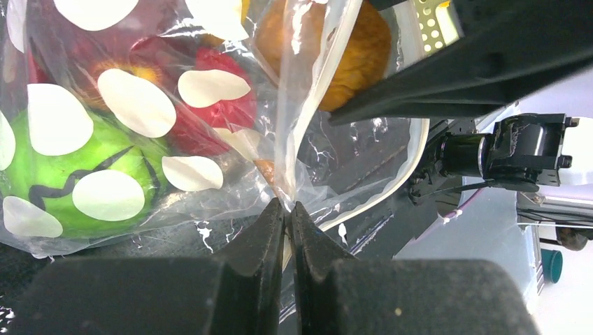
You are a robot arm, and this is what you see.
Input: Does the green fruit at (42,178) fall inside the left half of the frame?
Output: yes
Input: In OpenGL-style texture coordinates with v = 0 at the bottom of the image, which has the smaller v, the red fruit at (229,114) or the green fruit at (42,178)?
Output: the green fruit
Input: Split the photo with one vertical cut so the red fruit at (229,114) and the green fruit at (42,178) land in different parts: is the red fruit at (229,114) in the right or left part?
Output: right
